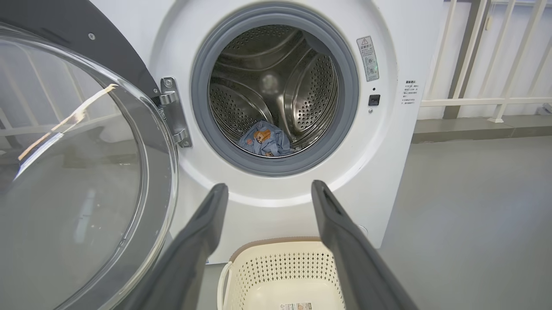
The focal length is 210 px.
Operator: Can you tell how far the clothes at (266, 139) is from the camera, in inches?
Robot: 22.7 inches
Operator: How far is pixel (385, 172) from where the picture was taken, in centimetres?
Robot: 46.1 centimetres
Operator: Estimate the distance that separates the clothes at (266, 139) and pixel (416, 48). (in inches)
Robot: 14.8 inches
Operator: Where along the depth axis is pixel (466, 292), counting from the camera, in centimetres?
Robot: 47.1 centimetres
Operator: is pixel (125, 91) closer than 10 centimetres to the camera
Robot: no
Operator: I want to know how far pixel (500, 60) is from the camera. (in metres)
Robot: 1.138 metres
